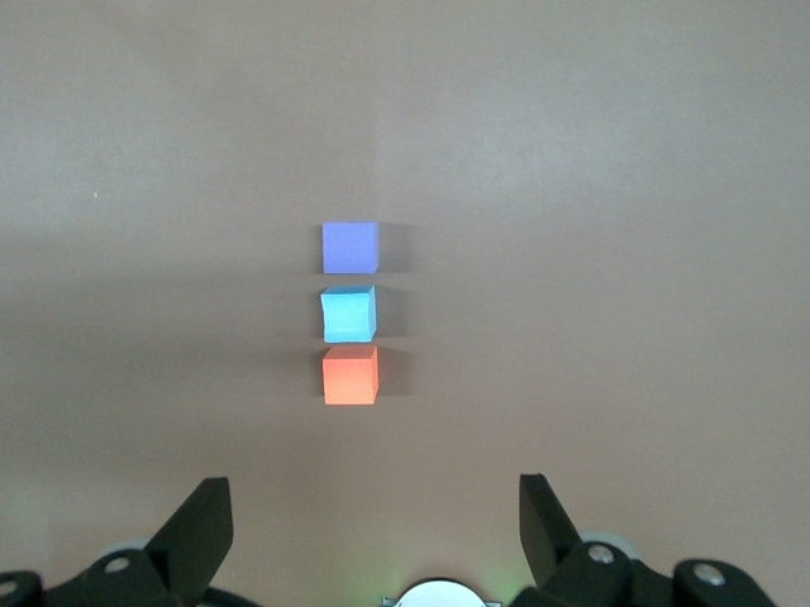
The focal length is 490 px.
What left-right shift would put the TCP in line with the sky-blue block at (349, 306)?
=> left by 0.055 m
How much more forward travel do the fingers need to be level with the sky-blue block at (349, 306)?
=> 0.429 m
